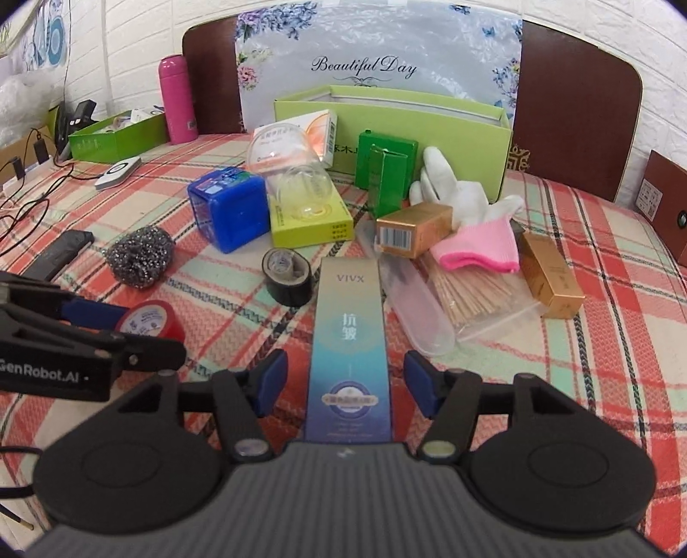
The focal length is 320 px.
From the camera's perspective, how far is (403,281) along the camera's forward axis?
0.221 meters

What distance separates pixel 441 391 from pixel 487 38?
18.64 inches

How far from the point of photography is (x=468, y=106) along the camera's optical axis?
15.15 inches

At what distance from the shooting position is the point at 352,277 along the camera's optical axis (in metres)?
0.187

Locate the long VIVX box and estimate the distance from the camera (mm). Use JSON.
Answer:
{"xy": [350, 344], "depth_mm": 143}

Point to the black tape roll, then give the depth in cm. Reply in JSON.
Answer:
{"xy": [287, 275], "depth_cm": 20.7}

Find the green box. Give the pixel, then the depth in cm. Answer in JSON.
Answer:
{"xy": [430, 125], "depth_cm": 29.1}

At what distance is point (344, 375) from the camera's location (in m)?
0.131

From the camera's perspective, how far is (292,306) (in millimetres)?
208

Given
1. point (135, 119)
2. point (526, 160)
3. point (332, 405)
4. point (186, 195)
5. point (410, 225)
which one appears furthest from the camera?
point (135, 119)

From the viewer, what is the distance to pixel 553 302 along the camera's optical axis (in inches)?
7.54

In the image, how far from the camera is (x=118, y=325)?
0.166m

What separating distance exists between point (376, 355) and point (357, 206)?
0.202 metres

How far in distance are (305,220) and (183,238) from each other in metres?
0.124

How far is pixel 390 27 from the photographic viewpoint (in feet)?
1.192

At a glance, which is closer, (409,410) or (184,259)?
(409,410)

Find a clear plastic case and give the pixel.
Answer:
(414, 301)

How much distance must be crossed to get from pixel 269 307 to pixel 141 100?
807mm

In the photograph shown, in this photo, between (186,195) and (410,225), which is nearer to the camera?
(410,225)

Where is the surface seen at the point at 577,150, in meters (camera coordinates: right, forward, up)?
(0.356, 0.361, 0.195)

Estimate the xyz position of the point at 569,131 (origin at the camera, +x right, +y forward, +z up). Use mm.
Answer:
(336, 352, 219)
